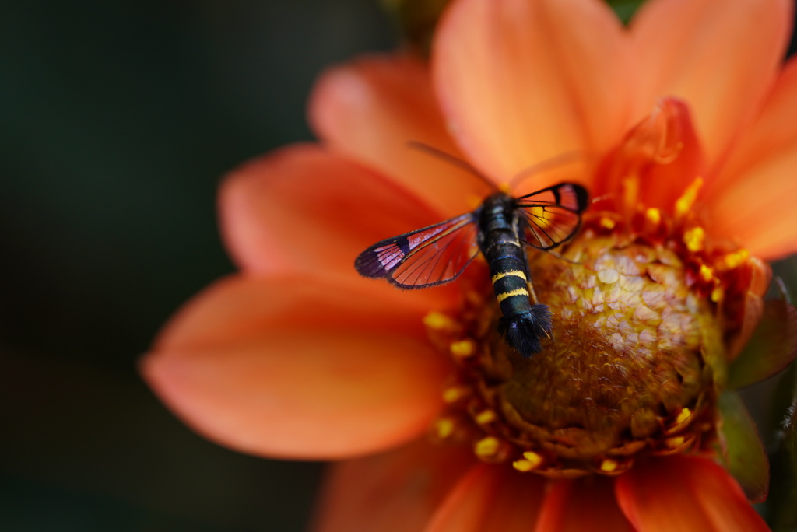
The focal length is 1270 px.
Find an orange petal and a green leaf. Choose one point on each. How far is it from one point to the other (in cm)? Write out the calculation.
Orange petal: pixel (300, 367), depth ≈ 10.1 cm
Green leaf: pixel (743, 447), depth ≈ 8.7 cm
Offset across the image ≈ 3.2 cm
Depth offset = 10.1 − 8.7 = 1.4 cm
Total distance = √(offset across the image² + depth offset²) = √(3.2² + 1.4²) = 3.5 cm
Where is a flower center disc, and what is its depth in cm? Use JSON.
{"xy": [591, 364], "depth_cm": 9.0}
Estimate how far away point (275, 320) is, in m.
0.102
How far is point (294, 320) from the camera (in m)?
0.102
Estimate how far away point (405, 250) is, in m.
0.092
